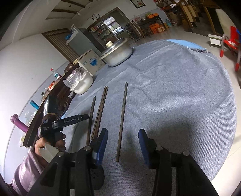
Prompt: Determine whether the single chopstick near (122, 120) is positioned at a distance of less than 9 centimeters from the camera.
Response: No

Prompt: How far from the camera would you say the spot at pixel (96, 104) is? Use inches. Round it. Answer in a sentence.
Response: The camera is separated from the spot at pixel (96, 104) by 14 inches.

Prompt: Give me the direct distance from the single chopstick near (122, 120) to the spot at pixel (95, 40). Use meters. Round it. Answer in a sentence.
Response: The estimated distance from the spot at pixel (95, 40) to the single chopstick near (122, 120) is 3.48 meters.

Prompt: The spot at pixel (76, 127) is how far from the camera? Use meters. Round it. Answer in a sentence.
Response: The distance between the lens and the spot at pixel (76, 127) is 0.34 meters.

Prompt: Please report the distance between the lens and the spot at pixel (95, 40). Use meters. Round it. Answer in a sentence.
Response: The spot at pixel (95, 40) sits 2.56 meters from the camera.

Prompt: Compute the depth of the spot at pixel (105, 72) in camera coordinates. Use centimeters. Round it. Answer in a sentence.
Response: From where the picture was taken, the spot at pixel (105, 72) is about 56 centimeters away.

